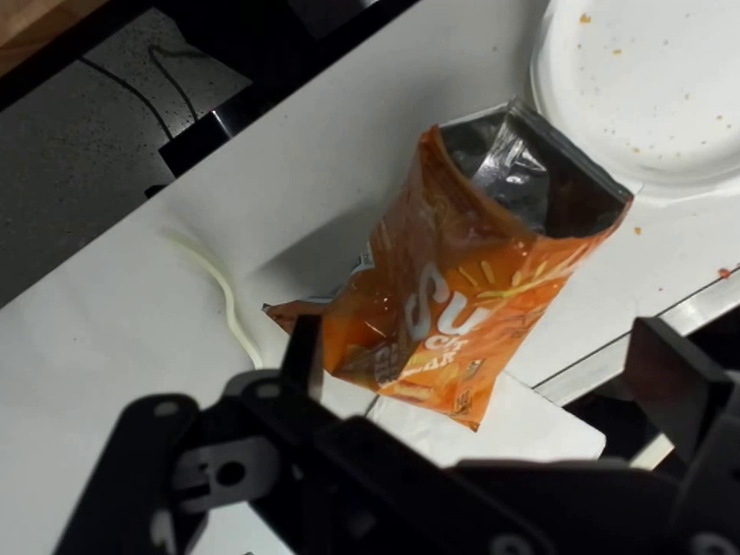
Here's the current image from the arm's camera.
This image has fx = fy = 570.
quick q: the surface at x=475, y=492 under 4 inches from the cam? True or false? True.
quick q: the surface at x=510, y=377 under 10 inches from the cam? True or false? False.
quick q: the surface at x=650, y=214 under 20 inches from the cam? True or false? True.
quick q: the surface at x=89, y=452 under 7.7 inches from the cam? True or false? False.
